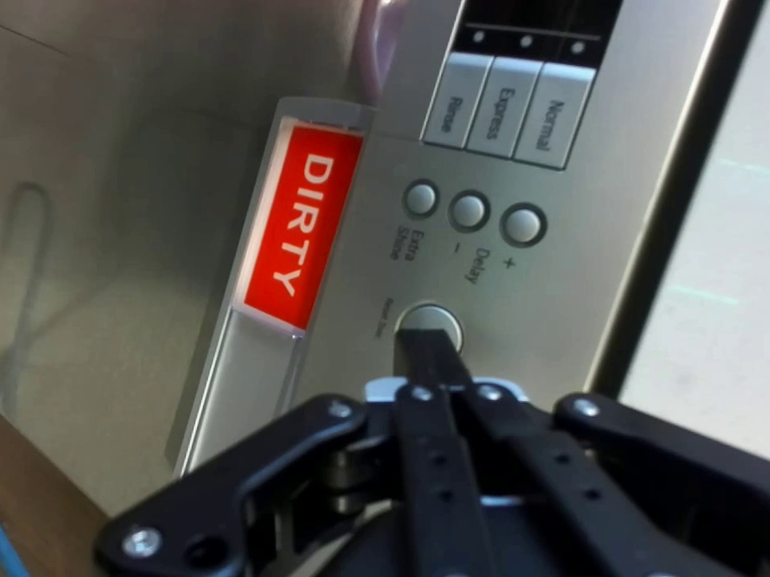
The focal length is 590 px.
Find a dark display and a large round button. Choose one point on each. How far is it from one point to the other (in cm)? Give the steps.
Dark display: pixel (552, 30), depth: about 17.7 cm
Large round button: pixel (441, 317), depth: about 19.0 cm
Gap in the image plane: about 9.2 cm
Depth gap = 19.0 - 17.7 = 1.3 cm
Total distance = sqrt(gap in the image plane^2 + depth gap^2) = sqrt(9.2^2 + 1.3^2) = 9.3 cm
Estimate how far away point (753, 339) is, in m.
0.150
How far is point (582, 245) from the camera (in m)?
0.170
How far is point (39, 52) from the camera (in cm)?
38.9
